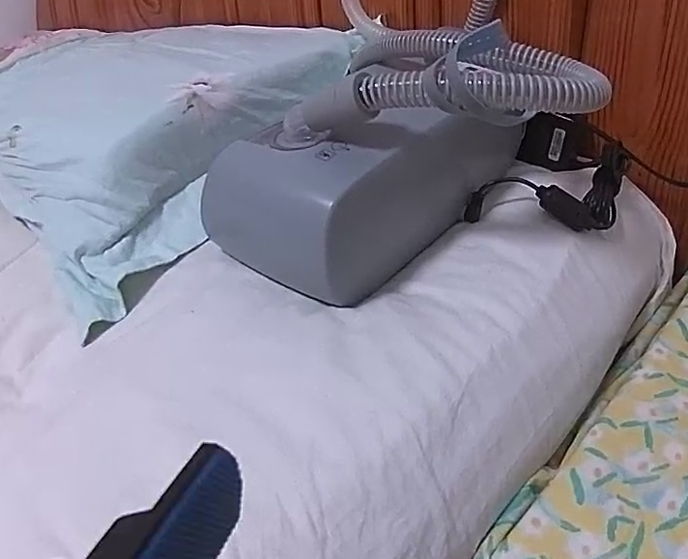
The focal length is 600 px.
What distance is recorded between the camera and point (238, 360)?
0.349m

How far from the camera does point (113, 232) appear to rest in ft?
1.476

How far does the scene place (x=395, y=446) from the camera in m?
0.291

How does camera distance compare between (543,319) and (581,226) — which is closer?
(543,319)

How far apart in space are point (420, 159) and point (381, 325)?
0.111m

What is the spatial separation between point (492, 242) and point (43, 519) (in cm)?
34.3

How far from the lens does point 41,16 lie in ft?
4.448

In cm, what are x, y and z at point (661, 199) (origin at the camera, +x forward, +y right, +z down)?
(48.4, 28.6, -7.6)

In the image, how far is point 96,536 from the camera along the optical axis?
0.266m

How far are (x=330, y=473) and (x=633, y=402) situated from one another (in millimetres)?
196

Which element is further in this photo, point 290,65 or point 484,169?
point 290,65

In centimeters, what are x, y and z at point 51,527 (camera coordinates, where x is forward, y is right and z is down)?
(27.5, -16.5, 12.8)

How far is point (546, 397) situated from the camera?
0.334 m

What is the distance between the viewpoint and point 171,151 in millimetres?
476

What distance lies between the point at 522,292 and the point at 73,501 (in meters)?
0.299

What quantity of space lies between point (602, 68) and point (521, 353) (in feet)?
0.987

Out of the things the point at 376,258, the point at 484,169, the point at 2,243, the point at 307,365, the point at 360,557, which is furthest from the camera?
the point at 2,243

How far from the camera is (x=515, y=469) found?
1.014 ft

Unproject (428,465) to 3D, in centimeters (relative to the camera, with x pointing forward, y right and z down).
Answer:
(28.9, 4.0, 9.4)

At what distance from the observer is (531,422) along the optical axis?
324 millimetres

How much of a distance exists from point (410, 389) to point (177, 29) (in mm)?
659

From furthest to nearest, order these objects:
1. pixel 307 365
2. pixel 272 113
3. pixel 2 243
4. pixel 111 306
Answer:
1. pixel 2 243
2. pixel 272 113
3. pixel 111 306
4. pixel 307 365

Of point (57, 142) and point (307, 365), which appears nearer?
point (307, 365)
